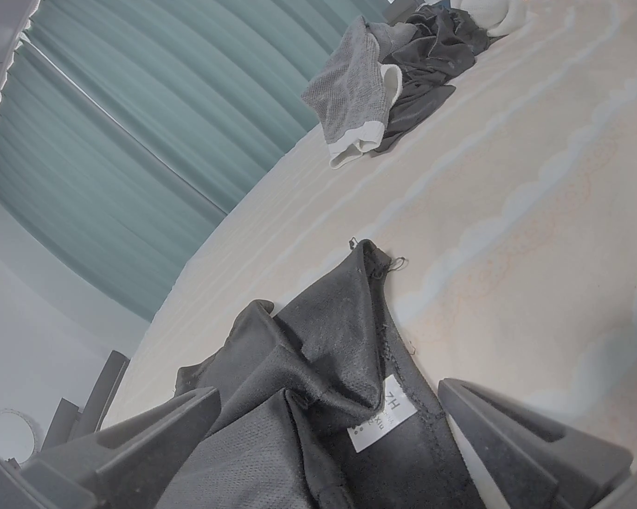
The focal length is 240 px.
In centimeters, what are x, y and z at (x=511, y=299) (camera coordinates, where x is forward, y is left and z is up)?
(7.6, -7.4, -1.6)

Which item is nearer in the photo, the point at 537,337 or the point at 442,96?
the point at 537,337

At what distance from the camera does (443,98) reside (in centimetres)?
23.5

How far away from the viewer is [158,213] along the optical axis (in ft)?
5.450

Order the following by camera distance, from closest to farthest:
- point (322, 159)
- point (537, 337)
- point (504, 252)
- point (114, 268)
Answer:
1. point (537, 337)
2. point (504, 252)
3. point (322, 159)
4. point (114, 268)

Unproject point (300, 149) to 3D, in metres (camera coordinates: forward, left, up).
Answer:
(0.825, 0.063, 0.376)

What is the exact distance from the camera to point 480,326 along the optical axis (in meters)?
0.080

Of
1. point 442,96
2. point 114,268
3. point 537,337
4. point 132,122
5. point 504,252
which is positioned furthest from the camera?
point 114,268

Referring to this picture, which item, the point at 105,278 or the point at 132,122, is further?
the point at 105,278

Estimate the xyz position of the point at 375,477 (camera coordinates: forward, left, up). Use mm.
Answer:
(66, -21, -81)

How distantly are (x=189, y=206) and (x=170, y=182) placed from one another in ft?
0.713

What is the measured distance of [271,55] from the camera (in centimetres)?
117.3

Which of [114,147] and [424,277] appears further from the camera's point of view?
[114,147]

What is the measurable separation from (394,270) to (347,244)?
61 millimetres

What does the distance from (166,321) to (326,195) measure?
2.179 ft

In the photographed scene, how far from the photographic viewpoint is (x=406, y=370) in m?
0.088

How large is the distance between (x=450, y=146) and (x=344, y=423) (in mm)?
203

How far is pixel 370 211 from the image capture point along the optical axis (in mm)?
196

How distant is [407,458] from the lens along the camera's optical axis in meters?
0.065

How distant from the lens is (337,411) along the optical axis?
0.091 meters

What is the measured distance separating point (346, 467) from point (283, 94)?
164.3cm

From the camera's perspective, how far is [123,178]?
4.790ft

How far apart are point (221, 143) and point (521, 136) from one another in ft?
5.429
